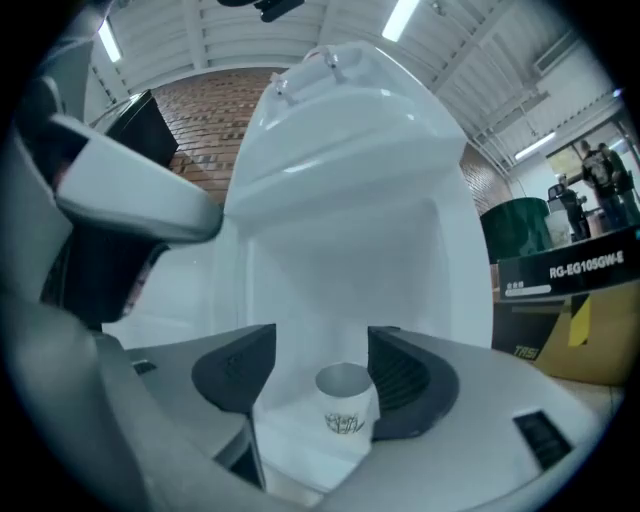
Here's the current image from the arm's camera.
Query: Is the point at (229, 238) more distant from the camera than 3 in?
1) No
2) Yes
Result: 2)
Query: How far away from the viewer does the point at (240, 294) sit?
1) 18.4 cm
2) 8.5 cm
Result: 1)
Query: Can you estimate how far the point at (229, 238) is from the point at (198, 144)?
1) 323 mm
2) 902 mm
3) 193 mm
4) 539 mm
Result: 2)
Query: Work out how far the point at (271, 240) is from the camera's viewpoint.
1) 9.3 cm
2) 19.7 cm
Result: 2)
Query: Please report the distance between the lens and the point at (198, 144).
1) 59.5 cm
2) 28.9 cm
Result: 1)
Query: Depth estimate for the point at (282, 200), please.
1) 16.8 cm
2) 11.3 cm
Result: 1)
